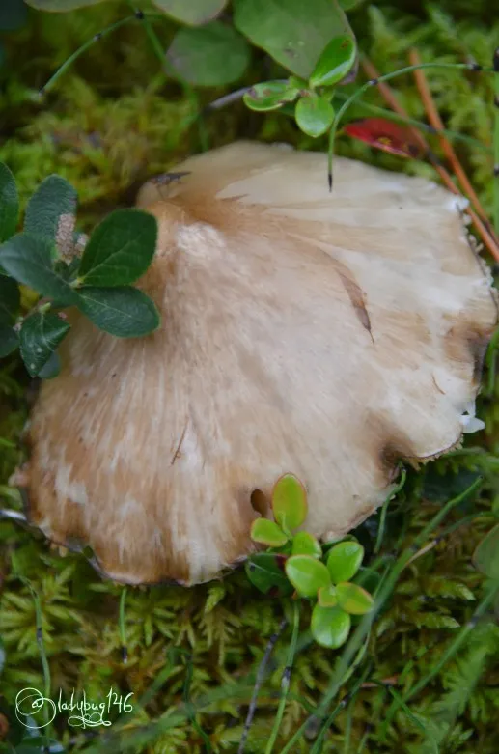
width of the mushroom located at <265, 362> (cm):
9.0
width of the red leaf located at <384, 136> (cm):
0.6
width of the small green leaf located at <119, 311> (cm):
0.8
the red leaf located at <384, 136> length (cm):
1.6
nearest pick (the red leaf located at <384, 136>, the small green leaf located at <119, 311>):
small green leaf
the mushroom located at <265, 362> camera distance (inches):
6.8
